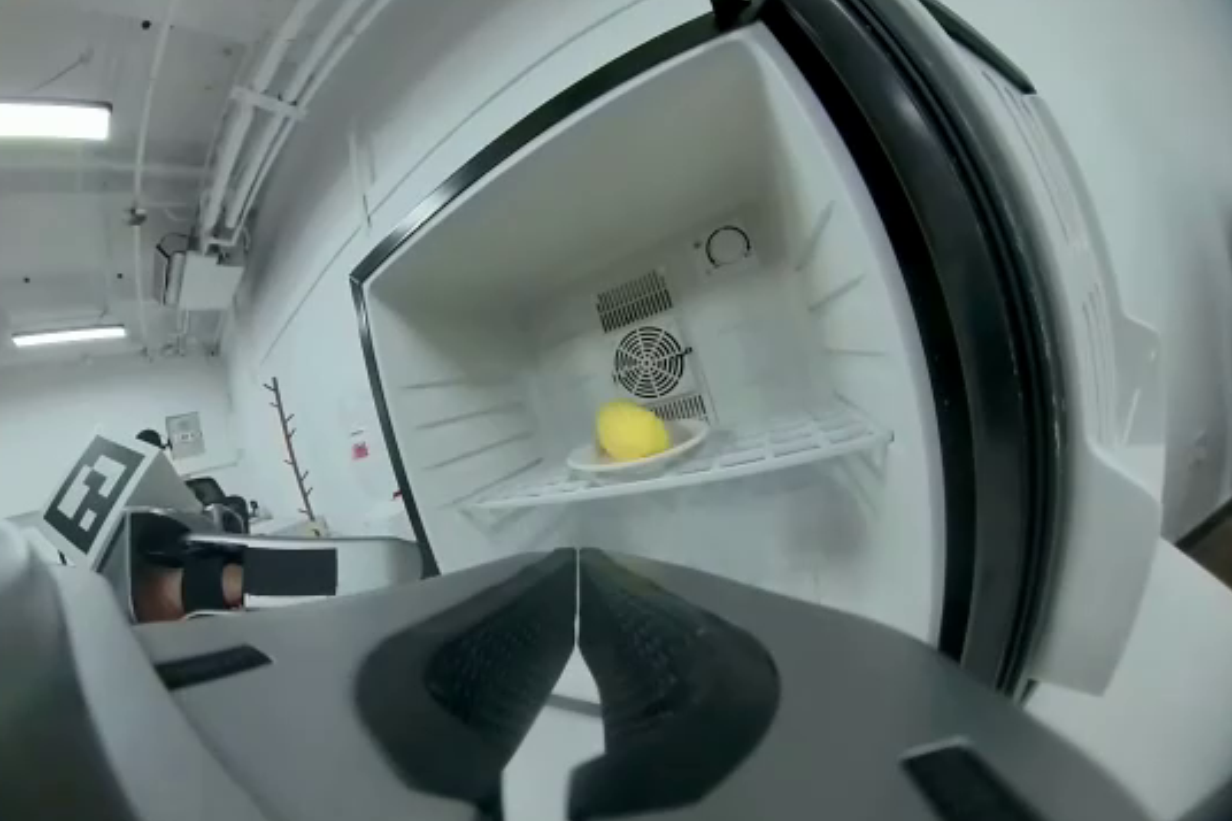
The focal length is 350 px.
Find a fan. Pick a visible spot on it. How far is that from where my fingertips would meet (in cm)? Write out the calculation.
Where the fingertips would meet: at (560, 543), depth ~ 10.7 cm
Fan: at (644, 362), depth ~ 38.5 cm
Ahead = object depth - fingertip depth = 38.5 - 10.7 = 27.8 cm
Right of the fingertips ~ 7.8 cm
Down from the fingertips ~ -7.3 cm
Distance = sqrt(ahead**2 + right**2 + down**2) = sqrt(27.8**2 + 7.8**2 + (-7.3)**2) = 29.8 cm
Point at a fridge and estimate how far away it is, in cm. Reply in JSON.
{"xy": [522, 244], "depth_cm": 31.7}
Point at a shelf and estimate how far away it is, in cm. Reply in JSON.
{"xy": [784, 454], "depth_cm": 19.5}
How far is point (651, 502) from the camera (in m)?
0.413
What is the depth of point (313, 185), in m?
1.743
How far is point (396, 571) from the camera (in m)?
0.122
